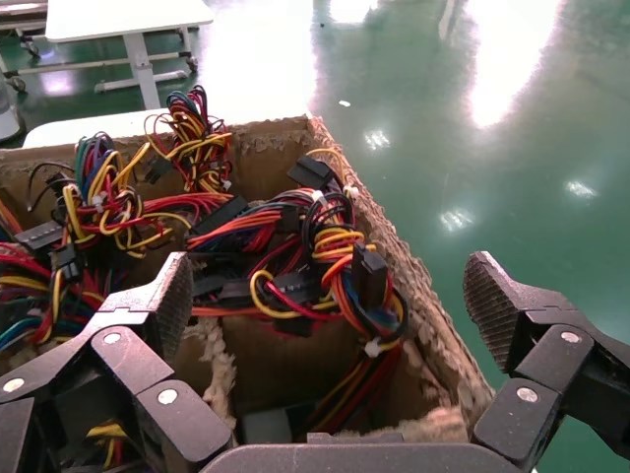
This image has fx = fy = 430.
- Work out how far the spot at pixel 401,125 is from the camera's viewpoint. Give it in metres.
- roughly 2.25 m
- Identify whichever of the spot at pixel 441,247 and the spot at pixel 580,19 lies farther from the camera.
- the spot at pixel 580,19
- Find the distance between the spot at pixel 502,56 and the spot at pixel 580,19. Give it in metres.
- roughly 1.22 m
